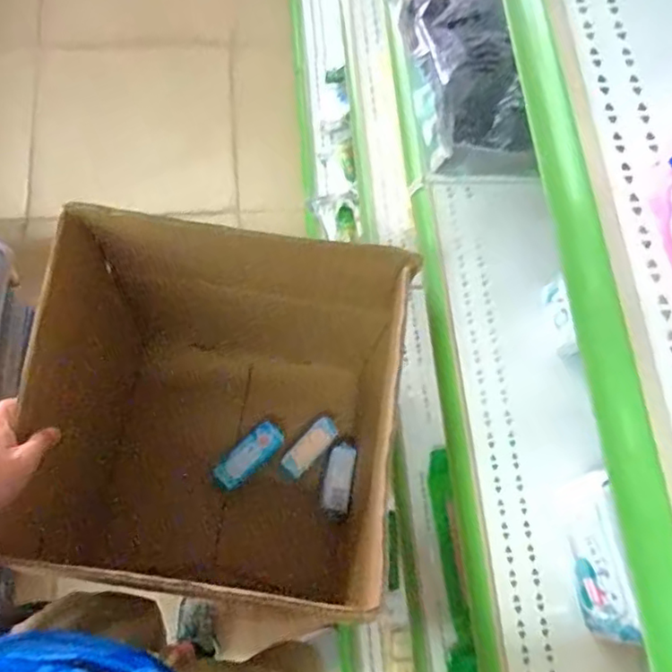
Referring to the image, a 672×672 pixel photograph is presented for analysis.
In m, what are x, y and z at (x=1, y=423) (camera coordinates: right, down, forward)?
(-0.329, 0.086, 0.569)

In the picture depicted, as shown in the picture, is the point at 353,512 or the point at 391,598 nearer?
the point at 353,512

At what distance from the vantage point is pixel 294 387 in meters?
1.097

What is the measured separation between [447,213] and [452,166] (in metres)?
0.059

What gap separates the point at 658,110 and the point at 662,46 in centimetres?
6.1

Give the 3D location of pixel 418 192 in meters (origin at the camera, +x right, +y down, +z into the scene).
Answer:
(0.106, -0.184, 0.805)

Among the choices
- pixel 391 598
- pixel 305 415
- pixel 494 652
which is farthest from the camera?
pixel 391 598

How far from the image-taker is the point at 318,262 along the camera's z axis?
0.756 metres

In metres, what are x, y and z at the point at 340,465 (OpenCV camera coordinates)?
(0.006, 0.216, 0.989)

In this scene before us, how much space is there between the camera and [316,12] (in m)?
1.789

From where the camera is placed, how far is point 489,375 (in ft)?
2.347

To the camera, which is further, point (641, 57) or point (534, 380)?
point (534, 380)

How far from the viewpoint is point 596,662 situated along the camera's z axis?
0.606 meters

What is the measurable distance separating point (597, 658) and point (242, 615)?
0.893m

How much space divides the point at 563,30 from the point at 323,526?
757 mm

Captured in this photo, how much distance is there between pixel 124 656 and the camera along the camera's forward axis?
505 millimetres

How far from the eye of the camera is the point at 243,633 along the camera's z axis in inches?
50.58

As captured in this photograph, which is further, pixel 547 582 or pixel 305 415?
pixel 305 415

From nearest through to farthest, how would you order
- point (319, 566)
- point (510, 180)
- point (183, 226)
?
1. point (183, 226)
2. point (510, 180)
3. point (319, 566)

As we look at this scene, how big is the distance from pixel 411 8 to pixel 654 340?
0.645 m

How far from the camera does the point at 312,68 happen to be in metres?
1.739

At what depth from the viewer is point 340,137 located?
1606mm

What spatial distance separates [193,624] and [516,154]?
114.2 cm
